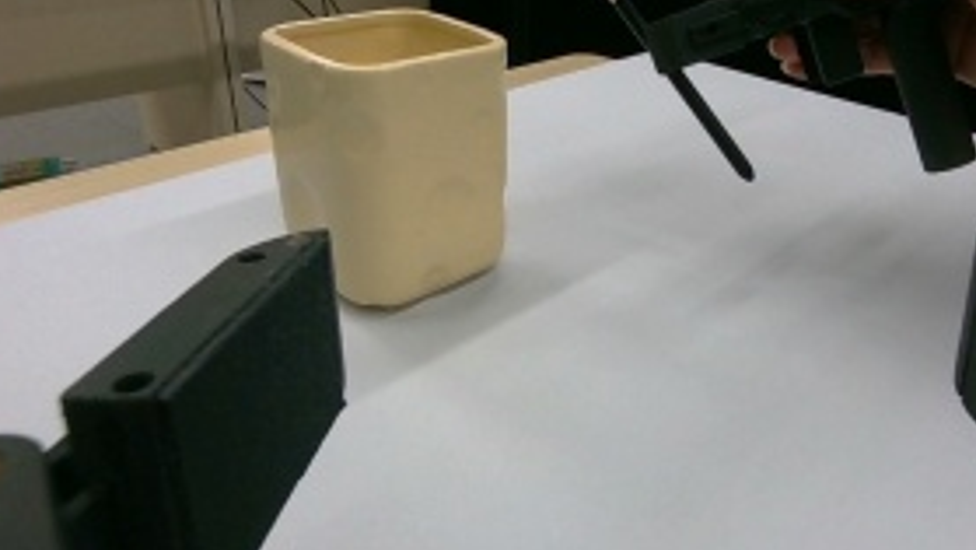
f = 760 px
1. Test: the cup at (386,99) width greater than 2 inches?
yes
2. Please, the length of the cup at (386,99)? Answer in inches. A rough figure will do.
around 5 inches
